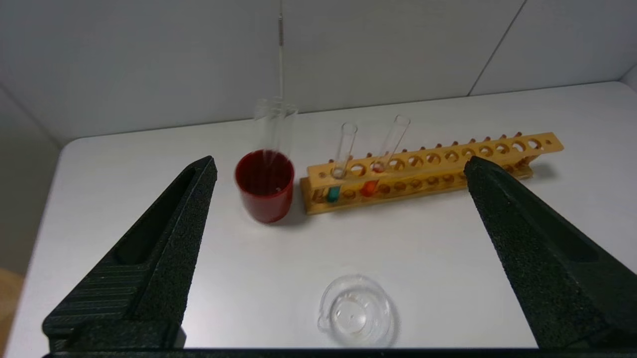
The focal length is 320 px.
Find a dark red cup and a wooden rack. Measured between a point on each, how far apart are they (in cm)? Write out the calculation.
Dark red cup: at (264, 185), depth ≈ 50.6 cm
Wooden rack: at (438, 166), depth ≈ 47.9 cm
Offset across the image ≈ 26.7 cm
Depth offset = 50.6 - 47.9 = 2.7 cm
Total distance = sqrt(offset across the image^2 + depth offset^2) = sqrt(26.7^2 + 2.7^2) = 26.8 cm
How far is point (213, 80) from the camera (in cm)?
53.7
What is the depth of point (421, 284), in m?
0.464
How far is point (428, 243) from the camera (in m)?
0.503
